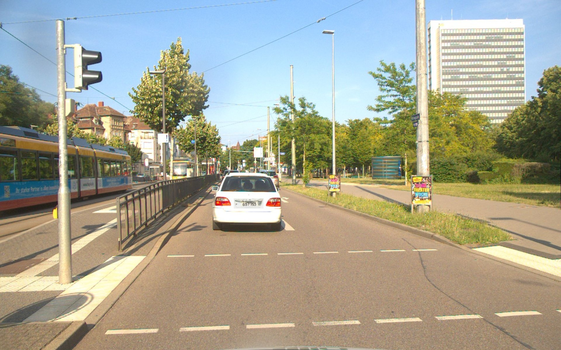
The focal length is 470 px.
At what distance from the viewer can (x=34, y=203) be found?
19.8 m

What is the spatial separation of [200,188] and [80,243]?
2291cm

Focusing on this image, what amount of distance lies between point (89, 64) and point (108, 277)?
291 cm

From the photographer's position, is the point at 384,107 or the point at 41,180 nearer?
the point at 41,180

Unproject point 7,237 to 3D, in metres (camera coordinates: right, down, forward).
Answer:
(-6.80, 1.52, 11.55)

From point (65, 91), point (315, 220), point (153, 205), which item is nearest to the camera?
point (65, 91)

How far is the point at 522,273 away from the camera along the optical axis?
22.9 feet

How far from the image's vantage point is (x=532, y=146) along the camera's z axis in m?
65.8

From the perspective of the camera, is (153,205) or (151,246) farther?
(153,205)

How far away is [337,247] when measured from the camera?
9570 millimetres

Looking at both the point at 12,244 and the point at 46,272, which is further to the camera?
the point at 12,244

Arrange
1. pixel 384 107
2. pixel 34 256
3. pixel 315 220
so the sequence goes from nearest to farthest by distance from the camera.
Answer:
pixel 34 256, pixel 315 220, pixel 384 107

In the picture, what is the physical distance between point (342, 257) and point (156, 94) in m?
12.8

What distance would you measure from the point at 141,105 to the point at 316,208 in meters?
8.19

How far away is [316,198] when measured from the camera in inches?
1013

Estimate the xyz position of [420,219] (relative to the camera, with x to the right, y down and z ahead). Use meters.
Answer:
(3.78, 1.26, 13.13)

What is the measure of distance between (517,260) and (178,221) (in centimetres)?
865

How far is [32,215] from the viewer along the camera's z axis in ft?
59.2

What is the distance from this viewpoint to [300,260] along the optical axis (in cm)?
815

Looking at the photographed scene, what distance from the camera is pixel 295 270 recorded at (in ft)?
24.3

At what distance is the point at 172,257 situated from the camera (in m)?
8.51

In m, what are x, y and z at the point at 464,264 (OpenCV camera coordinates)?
(2.91, 1.44, 7.66)

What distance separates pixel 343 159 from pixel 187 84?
5739cm
